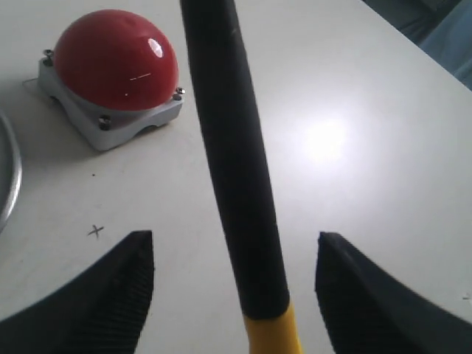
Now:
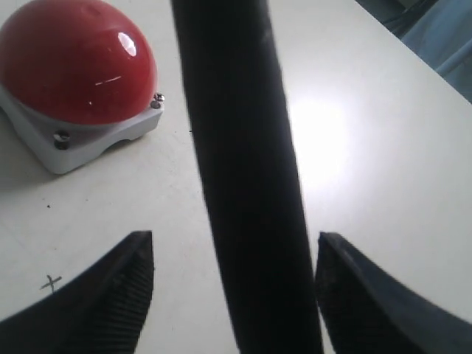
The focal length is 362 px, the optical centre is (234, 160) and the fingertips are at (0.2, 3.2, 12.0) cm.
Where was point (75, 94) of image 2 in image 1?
[114, 87]
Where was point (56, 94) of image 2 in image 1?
[100, 87]
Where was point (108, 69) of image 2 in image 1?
[140, 67]
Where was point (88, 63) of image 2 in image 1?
[125, 63]
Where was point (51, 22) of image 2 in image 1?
[98, 31]
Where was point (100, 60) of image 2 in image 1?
[134, 60]
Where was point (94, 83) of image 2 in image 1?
[129, 78]
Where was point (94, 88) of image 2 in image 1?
[128, 82]
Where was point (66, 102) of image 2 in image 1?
[107, 92]
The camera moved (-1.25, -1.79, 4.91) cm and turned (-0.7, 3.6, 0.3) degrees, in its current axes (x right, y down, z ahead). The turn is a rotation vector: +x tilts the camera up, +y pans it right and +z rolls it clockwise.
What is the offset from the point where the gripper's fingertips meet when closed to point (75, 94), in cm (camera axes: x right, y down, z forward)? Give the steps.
Match in image 1: (114, 87)
Lens distortion: small
Without the rotation = (114, 87) rotated by (0.7, -3.6, -0.3) degrees = (87, 81)
Disparity in y = 81 - 94 = -13 px
Pixels from centre = 81 - 160 = -79 px
Depth = (focal length * move down - pixels from centre * move ahead) / disparity = (362 * (-1.79) - (-79) * 4.91) / (-13) = (-647.98 - (-387.89)) / (-13) = -260.09 / (-13) = 20.0 cm
Right of the camera = (x - centre x) * depth / focal length = (75 - 234) * 20.0 / 362 = -8.8 cm
Down from the camera = (y - centre y) * depth / focal length = (94 - 160) * 20.0 / 362 = -3.6 cm
Offset = (right, down, depth) - fingertips = (-8.8, -3.6, 20.0) - (0.2, 3.2, 12.0) = (-9.0, -6.8, 8.0) cm
Between the fingers? no
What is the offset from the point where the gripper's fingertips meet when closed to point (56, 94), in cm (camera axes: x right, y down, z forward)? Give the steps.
Match in image 1: (100, 87)
Lens distortion: small
Without the rotation = (100, 87) rotated by (0.7, -3.6, -0.3) degrees = (73, 81)
Disparity in x = 73 - 56 = 17 px
Pixels from centre = 73 - 234 = -161 px
Depth = (focal length * move right - pixels from centre * move ahead) / disparity = (362 * (-1.25) - (-161) * 4.91) / 17 = (-452.5 - (-790.51)) / 17 = 338.01 / 17 = 19.9 cm
Right of the camera = (x - centre x) * depth / focal length = (56 - 234) * 19.9 / 362 = -9.8 cm
Down from the camera = (y - centre y) * depth / focal length = (94 - 160) * 19.9 / 362 = -3.6 cm
Offset = (right, down, depth) - fingertips = (-9.8, -3.6, 19.9) - (0.2, 3.2, 12.0) = (-10.0, -6.8, 7.9) cm
Between the fingers? no
